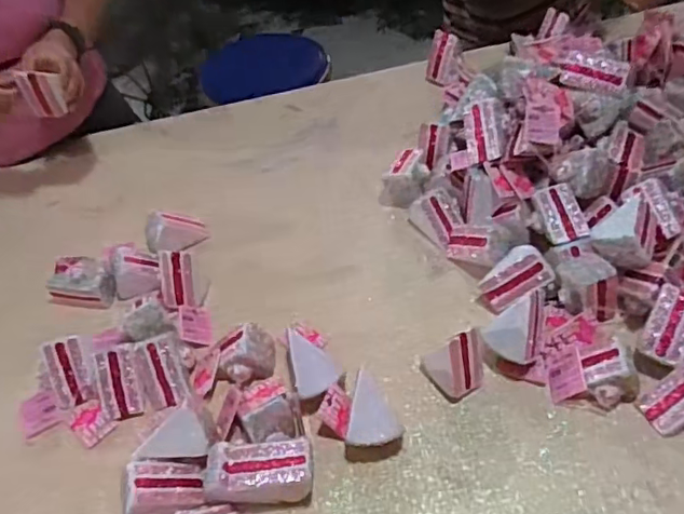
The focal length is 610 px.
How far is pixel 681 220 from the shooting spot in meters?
0.798

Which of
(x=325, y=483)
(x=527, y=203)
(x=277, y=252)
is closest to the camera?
(x=325, y=483)

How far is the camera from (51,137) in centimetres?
105.1

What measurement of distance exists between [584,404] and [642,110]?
497mm

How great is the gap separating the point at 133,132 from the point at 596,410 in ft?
2.981

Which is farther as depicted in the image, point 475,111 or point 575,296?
point 475,111

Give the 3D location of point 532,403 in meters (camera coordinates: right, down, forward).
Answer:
(0.224, 0.172, 0.718)

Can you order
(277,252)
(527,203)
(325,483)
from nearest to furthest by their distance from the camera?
(325,483) < (527,203) < (277,252)

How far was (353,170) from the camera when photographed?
1.084 metres

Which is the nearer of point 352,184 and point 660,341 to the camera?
point 660,341

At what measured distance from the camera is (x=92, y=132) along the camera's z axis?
1.155 m

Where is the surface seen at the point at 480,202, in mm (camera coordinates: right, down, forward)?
(196, -77, 864)

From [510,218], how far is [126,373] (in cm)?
53.7

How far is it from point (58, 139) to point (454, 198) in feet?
2.261

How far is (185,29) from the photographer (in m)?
2.206

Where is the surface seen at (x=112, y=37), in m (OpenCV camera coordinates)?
(-0.783, -0.750, 2.082)

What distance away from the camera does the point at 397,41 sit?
240.0 cm

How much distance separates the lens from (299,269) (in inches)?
36.64

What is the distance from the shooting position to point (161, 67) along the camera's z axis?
2.219 metres

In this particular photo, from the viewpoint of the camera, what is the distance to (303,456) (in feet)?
2.112

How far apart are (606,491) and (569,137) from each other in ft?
1.606

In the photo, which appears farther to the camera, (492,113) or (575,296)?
(492,113)

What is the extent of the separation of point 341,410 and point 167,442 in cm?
19.9
